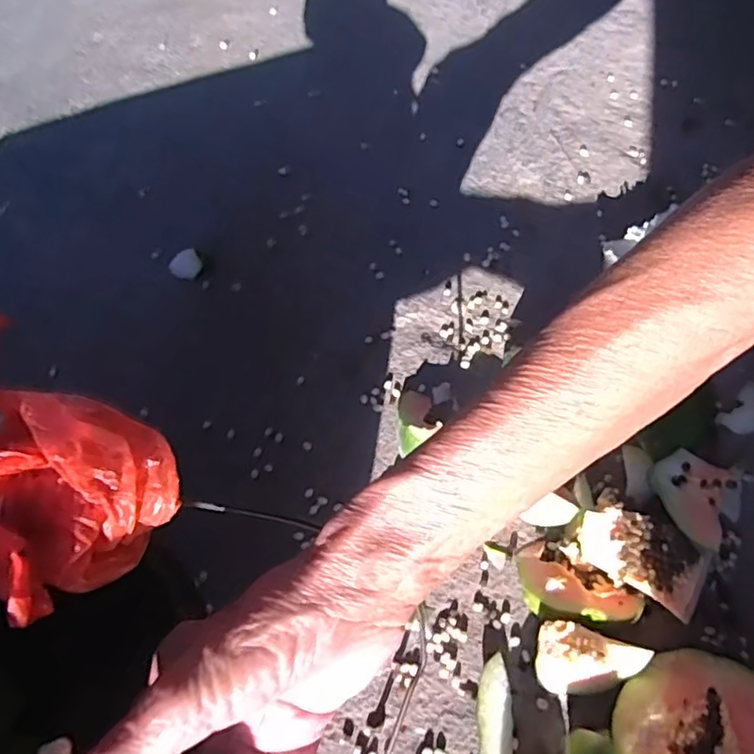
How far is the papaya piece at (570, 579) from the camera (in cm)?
43.2
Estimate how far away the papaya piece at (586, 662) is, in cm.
40.7
